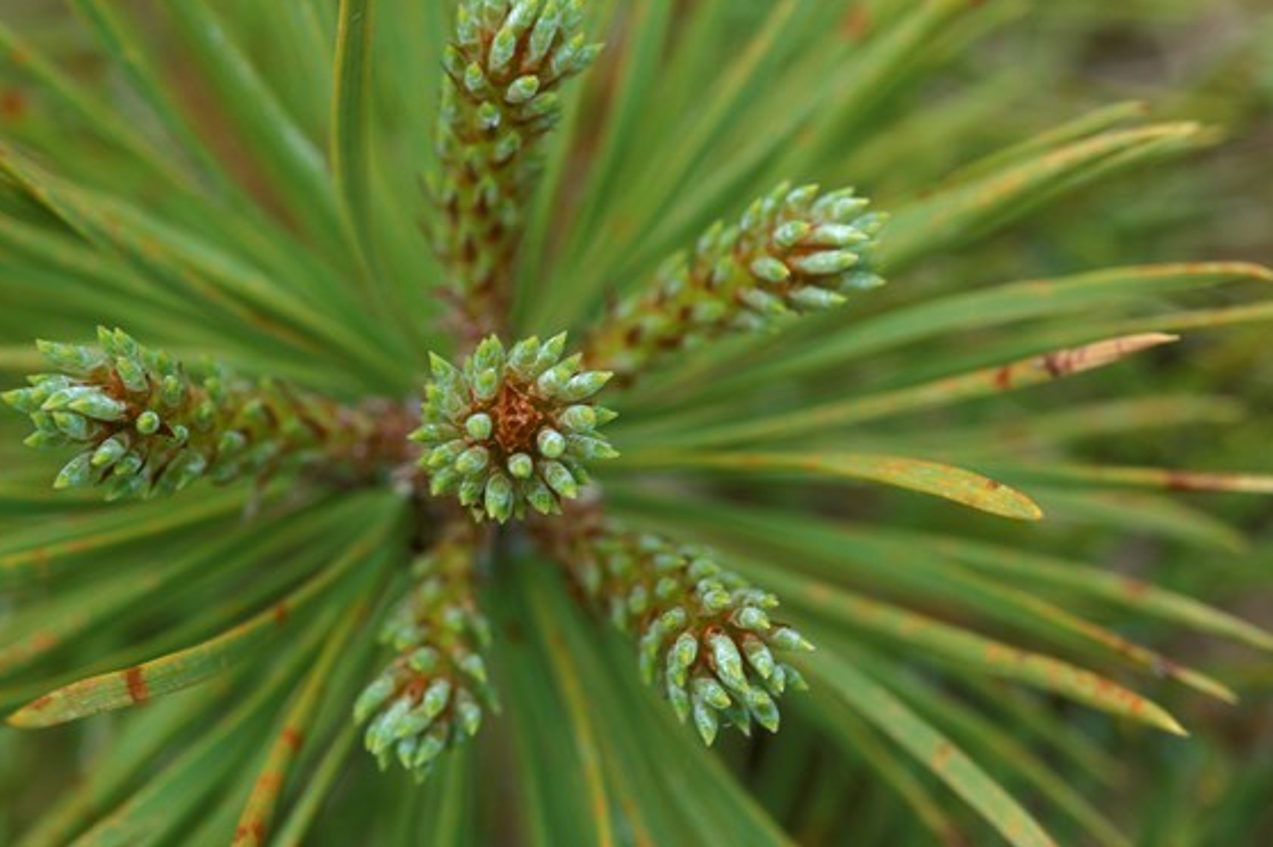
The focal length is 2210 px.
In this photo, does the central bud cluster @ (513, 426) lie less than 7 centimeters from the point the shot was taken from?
No.
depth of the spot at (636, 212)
16.5 centimeters.
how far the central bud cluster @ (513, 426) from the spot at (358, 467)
3.1 centimeters.
